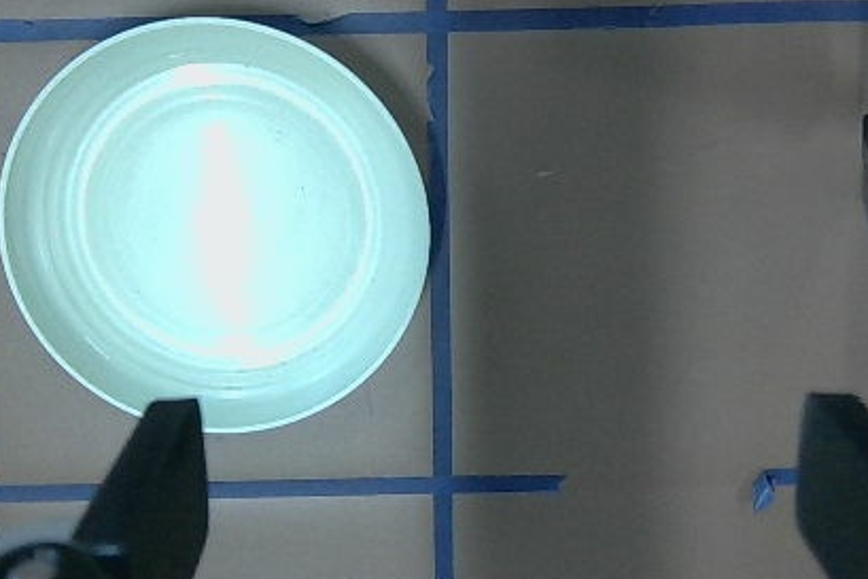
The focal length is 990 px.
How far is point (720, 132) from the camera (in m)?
0.468
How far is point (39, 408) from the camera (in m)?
0.500
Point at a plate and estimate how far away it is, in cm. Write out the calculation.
Pixel: (215, 227)
Opposite edges: (2, 174), (426, 272)
Size in pixels = √((426 − 2)² + (272 − 174)²) = 435 px
Actual size ≈ 19.8 cm
Depth = focal length × actual size / size in pixels = 990 × 19.8 / 435 = 45.1 cm
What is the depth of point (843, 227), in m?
0.479
